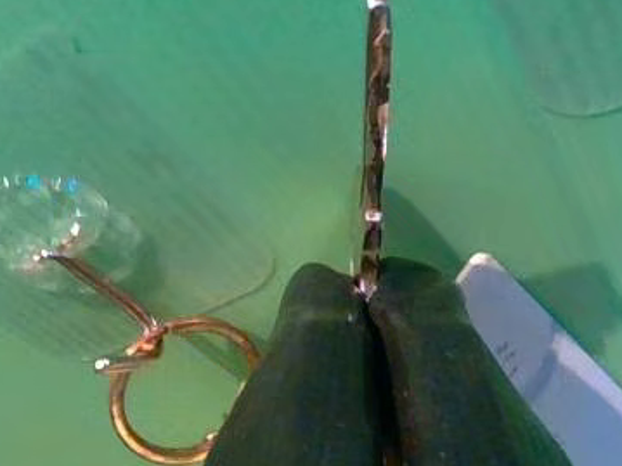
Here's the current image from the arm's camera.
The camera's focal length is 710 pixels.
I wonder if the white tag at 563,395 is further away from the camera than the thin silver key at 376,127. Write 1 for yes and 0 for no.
1
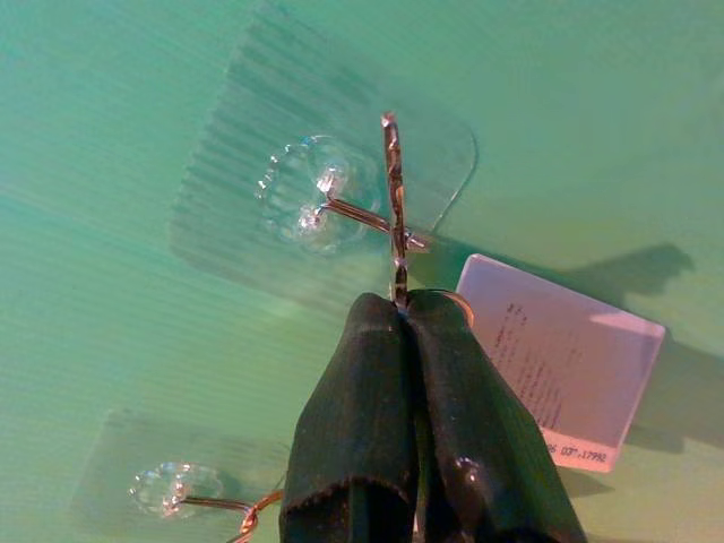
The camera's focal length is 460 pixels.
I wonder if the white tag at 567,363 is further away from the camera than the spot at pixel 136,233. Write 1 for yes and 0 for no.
1
